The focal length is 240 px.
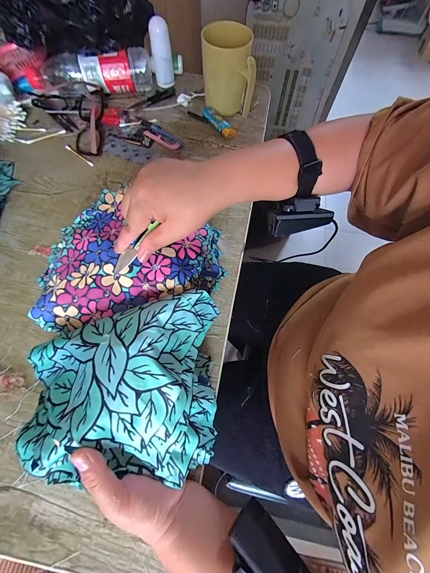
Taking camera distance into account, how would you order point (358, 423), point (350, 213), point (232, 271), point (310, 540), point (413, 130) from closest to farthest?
1. point (358, 423)
2. point (413, 130)
3. point (350, 213)
4. point (232, 271)
5. point (310, 540)

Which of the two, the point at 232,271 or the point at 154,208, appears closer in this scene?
the point at 154,208

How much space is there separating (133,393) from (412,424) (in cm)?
20.9

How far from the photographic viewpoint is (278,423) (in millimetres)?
320

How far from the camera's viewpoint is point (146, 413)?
0.217m

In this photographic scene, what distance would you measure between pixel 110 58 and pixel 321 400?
24.68 inches

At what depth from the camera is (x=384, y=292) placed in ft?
0.621

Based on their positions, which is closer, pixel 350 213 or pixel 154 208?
pixel 154 208

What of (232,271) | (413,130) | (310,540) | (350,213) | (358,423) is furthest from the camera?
(310,540)

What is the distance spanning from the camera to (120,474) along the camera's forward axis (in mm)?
215

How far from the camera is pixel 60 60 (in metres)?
0.450

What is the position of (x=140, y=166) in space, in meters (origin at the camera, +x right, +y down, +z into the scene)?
(-0.130, -0.209, 0.422)

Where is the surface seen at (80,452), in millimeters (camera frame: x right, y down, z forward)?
(-107, 132, 193)

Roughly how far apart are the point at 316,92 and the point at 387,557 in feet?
5.109

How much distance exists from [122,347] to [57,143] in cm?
42.5

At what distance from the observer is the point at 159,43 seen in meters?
0.443

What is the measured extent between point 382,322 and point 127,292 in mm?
240

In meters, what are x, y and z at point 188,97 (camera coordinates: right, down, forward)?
(-0.053, -0.372, 0.477)

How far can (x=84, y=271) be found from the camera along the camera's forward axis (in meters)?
0.273

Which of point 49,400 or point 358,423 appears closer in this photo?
point 358,423

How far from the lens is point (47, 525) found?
0.805ft

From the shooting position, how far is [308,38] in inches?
39.63

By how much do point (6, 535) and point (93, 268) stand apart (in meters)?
0.279
